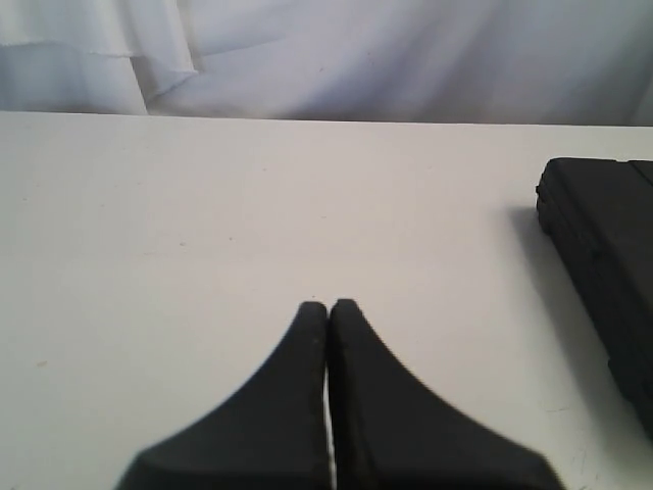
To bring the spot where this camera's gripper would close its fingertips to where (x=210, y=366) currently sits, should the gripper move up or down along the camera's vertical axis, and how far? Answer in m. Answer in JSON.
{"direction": "down", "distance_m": 0.065}

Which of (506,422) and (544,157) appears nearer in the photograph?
(506,422)

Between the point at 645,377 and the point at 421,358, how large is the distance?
0.128 m

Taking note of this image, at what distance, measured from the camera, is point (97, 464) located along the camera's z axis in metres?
0.281

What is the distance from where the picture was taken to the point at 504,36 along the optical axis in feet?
2.491

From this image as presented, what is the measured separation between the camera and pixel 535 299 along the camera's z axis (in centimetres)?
38.8

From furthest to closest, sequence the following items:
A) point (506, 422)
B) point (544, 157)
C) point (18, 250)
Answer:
point (544, 157), point (18, 250), point (506, 422)

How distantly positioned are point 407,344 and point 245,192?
10.06 inches

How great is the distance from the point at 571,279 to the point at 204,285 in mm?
292

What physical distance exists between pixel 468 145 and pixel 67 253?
0.456 metres

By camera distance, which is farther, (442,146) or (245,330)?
(442,146)

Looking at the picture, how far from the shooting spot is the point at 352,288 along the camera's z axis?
1.312 feet

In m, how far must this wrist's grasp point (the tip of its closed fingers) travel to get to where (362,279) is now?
0.291

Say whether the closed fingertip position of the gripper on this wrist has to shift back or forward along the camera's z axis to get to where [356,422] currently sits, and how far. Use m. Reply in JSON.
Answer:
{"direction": "back", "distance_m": 0.052}

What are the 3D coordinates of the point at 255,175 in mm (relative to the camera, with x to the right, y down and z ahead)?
(-77, -53, 561)

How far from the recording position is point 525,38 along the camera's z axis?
759 millimetres

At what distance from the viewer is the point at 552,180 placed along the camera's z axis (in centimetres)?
44.3

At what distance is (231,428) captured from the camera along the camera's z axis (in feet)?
0.211

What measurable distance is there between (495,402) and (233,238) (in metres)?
0.259

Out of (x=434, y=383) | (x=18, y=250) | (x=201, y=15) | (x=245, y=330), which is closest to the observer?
(x=434, y=383)

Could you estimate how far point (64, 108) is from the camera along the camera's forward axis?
2.694 feet

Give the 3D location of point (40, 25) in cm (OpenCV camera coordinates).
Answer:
(-42.1, -29.2, 75.0)

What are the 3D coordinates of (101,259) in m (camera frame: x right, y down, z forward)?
(-0.192, 0.032, 0.435)

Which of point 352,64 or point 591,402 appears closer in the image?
point 591,402

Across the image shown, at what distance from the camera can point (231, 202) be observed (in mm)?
513

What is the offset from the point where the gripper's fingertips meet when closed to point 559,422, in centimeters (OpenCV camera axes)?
(13.7, 8.6, 18.1)

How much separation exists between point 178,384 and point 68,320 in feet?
0.366
